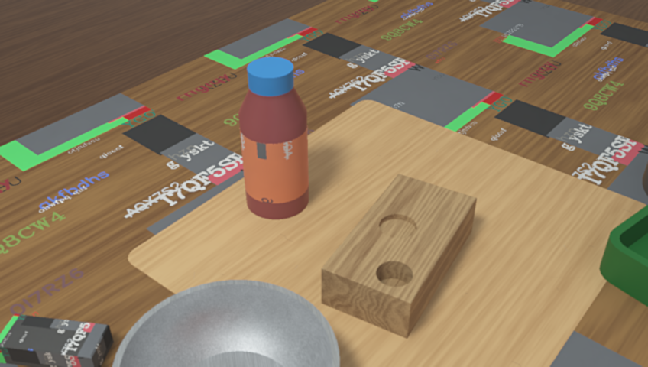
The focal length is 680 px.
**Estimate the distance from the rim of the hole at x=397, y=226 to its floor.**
0.4 centimetres

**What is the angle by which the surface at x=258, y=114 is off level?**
65°

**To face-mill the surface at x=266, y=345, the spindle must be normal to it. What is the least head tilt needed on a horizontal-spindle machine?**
51°

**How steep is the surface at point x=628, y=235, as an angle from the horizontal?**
90°

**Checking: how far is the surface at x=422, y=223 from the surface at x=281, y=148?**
10.5 centimetres

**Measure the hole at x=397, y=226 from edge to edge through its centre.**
2.4 centimetres

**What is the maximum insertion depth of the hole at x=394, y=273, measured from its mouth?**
1.4 centimetres

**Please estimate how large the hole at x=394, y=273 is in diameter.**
2.2 centimetres

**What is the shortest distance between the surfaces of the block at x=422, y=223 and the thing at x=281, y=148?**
5.7 centimetres

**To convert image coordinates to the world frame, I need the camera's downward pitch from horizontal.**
36°

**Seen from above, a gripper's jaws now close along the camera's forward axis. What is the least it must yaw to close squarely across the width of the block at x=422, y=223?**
61°

